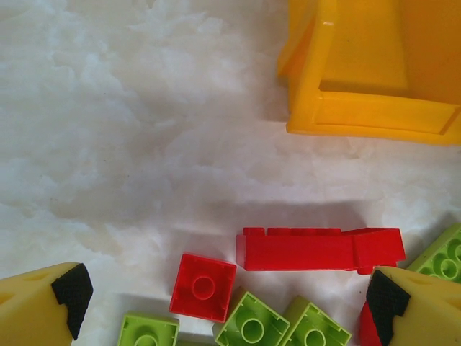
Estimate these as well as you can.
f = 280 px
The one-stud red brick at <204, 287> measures 1.3 inches across.
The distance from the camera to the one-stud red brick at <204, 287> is 6.3 inches.
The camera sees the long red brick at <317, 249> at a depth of 6.4 inches.
